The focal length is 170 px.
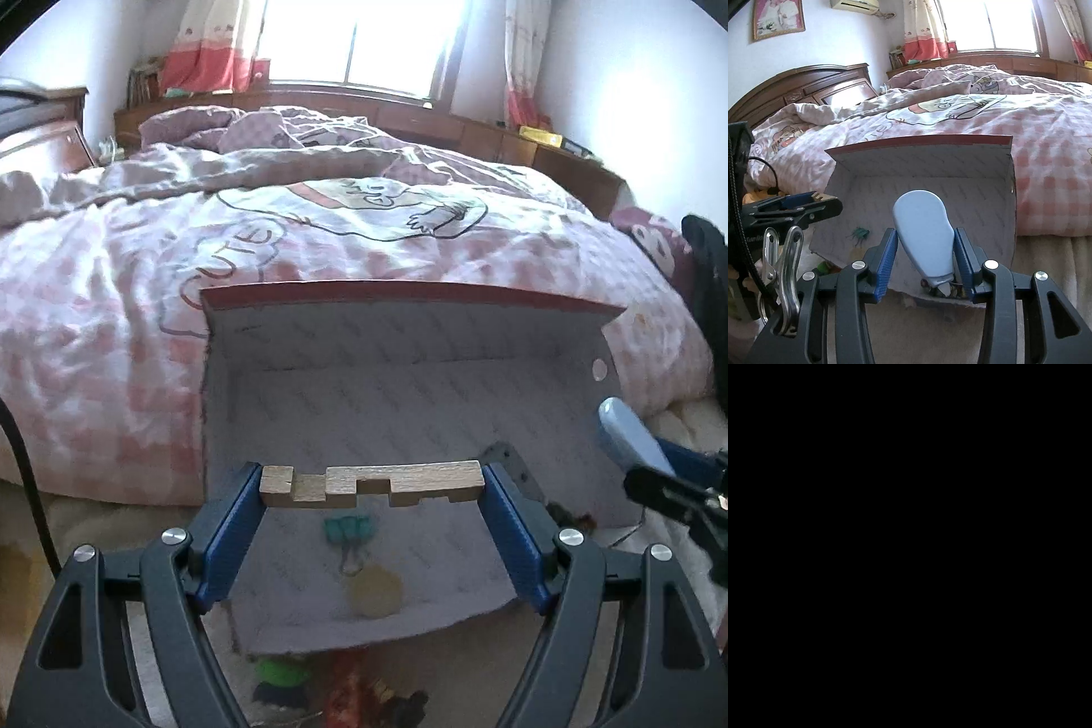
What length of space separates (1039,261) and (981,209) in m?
0.11

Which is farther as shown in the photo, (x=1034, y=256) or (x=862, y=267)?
(x=1034, y=256)

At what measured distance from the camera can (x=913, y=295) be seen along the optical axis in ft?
0.48

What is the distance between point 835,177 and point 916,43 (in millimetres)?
2424

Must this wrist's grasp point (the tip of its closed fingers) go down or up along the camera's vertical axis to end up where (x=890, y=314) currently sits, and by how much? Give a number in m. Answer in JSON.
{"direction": "down", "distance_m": 0.121}

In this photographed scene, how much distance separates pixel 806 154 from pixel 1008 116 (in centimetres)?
50.3

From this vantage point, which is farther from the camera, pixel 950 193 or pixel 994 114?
pixel 994 114

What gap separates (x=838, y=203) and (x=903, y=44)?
2.84 metres

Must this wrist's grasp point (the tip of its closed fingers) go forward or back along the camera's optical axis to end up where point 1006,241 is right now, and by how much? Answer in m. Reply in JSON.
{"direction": "forward", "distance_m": 0.043}

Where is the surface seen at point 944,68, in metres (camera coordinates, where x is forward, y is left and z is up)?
(0.867, -0.192, 0.695)

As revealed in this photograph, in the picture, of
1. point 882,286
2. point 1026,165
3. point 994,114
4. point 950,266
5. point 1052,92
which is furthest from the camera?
point 1052,92

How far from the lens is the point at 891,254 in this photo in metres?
0.10

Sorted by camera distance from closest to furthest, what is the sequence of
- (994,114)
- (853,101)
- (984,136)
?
(984,136)
(994,114)
(853,101)

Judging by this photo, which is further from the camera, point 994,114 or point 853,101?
point 853,101

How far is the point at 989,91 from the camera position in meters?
0.70

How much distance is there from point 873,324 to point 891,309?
34 mm

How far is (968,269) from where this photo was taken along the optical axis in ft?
0.23

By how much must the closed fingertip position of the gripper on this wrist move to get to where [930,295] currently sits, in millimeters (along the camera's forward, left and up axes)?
(23, -5, -76)

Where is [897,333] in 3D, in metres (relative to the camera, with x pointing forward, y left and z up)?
(0.143, 0.020, -0.176)

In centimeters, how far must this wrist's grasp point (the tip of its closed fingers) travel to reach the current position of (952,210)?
10.4

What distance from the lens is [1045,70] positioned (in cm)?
125.1

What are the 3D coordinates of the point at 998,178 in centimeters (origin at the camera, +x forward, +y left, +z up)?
(21.4, -12.0, 0.6)

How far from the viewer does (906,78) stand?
1.05 metres

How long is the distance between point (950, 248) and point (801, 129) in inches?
32.32

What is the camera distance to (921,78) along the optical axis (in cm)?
101.5

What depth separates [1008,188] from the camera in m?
0.19

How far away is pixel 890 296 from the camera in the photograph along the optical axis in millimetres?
186
